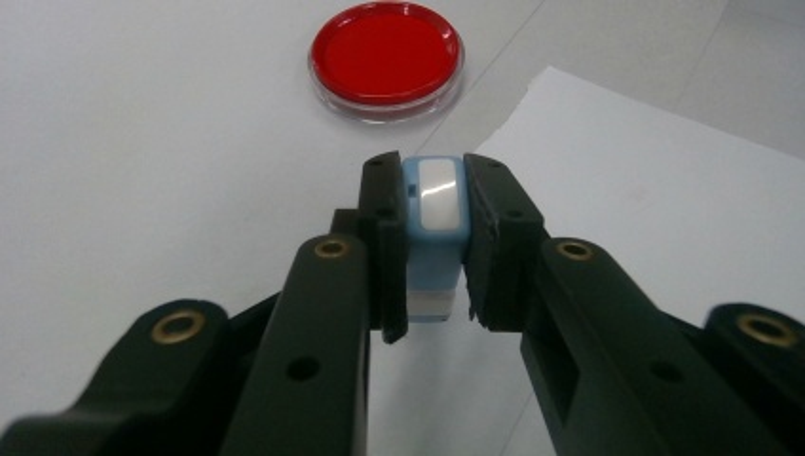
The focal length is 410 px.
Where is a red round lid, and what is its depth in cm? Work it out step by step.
Position in the image: (386, 46)
Edge pixels: (310, 54), (460, 54)
Apparent span = 460 - 310 = 150 px
Physical span ≈ 7.5 cm
Distance from the camera = focal length · physical span / apparent span = 410 · 7.5 / 150 = 20.5 cm
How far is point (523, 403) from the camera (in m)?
0.141
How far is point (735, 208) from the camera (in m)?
0.175
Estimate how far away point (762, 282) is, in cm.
15.9
